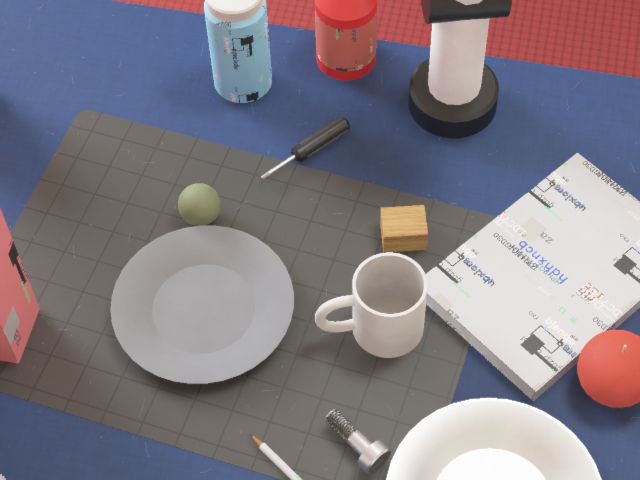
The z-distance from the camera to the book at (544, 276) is 4.1 feet.
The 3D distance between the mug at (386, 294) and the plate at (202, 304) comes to 0.6 feet.
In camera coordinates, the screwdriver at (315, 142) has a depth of 4.5 feet.
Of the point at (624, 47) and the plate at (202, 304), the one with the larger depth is the point at (624, 47).
